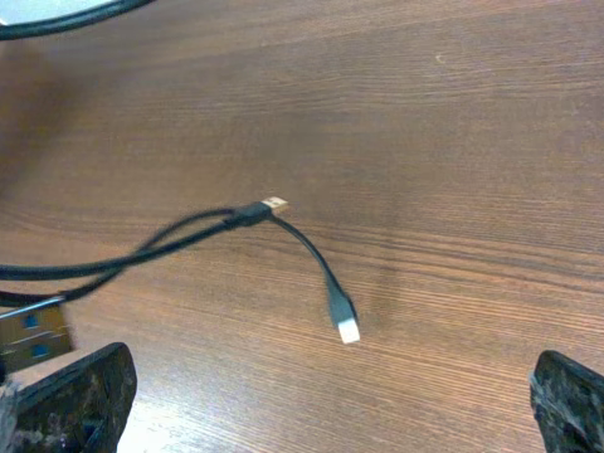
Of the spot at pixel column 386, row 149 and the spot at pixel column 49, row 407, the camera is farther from the spot at pixel column 386, row 149.
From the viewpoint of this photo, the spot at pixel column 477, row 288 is 31.3 centimetres away.
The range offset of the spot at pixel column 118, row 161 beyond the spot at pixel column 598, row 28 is 24.4 centimetres.
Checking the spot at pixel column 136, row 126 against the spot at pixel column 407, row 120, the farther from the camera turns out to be the spot at pixel column 136, row 126.
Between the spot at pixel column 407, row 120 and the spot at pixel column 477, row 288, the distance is 17.9 centimetres.
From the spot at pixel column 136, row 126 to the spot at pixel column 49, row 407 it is 58.2 centimetres.
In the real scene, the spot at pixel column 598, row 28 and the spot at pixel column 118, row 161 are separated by 57.6 centimetres, point to point.
